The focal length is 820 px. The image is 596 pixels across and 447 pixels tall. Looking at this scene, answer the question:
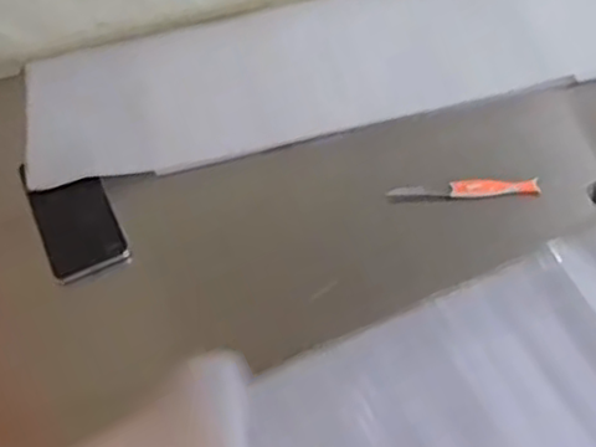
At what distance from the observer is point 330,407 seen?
2.180 feet

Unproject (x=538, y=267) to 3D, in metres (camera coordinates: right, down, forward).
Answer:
(0.217, 0.040, 0.736)

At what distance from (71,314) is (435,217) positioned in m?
0.359

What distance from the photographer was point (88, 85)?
90.9cm

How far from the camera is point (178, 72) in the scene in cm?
92.2

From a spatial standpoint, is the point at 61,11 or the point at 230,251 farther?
the point at 61,11

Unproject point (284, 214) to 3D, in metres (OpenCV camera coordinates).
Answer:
(-0.013, -0.009, 0.826)

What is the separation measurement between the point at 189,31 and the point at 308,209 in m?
0.300

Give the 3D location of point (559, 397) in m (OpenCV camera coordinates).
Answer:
(0.212, 0.141, 0.660)

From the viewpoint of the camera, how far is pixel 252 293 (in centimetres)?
79.8

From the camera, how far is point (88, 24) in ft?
3.226

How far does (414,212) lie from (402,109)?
0.436ft

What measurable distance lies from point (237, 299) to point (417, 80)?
1.030 ft

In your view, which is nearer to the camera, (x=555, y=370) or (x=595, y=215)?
(x=555, y=370)

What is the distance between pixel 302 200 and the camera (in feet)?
2.724

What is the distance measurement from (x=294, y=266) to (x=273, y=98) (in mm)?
205

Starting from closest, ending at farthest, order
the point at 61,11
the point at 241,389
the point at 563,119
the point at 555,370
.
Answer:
1. the point at 241,389
2. the point at 555,370
3. the point at 563,119
4. the point at 61,11

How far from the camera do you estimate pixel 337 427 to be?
65.3cm

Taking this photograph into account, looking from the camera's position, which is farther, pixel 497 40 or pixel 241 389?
pixel 497 40

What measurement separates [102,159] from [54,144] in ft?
0.178

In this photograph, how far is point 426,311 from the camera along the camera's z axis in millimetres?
727

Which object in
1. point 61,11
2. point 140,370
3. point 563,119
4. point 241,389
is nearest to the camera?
point 241,389

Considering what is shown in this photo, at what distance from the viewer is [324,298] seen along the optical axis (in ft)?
2.595
